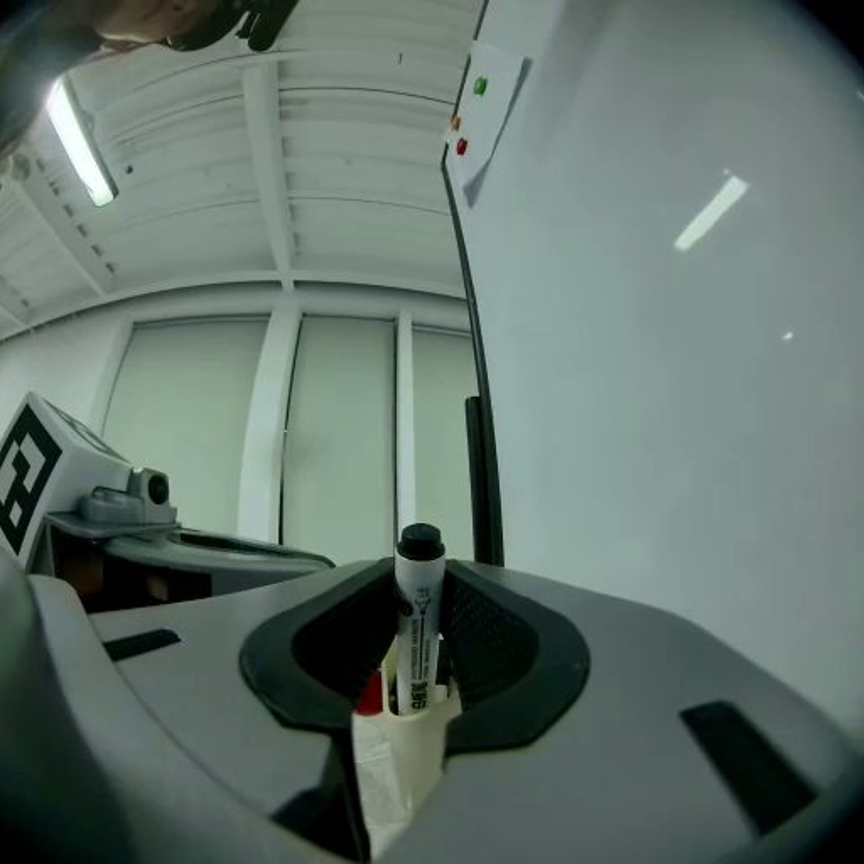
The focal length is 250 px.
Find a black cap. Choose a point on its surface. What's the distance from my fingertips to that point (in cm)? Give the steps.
Where the fingertips would meet: at (401, 548), depth ≈ 10.7 cm
Black cap: at (422, 544), depth ≈ 8.5 cm
Forward = object depth - fingertip depth = 8.5 - 10.7 = -2.2 cm
Right of the fingertips ≈ 0.9 cm
Down from the fingertips ≈ -1.2 cm
Straight-line distance = √(forward² + right² + down²) = √((-2.2)² + 0.9² + (-1.2)²) = 2.7 cm
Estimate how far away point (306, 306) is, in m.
1.846
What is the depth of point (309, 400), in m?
1.852
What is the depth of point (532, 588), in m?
0.069
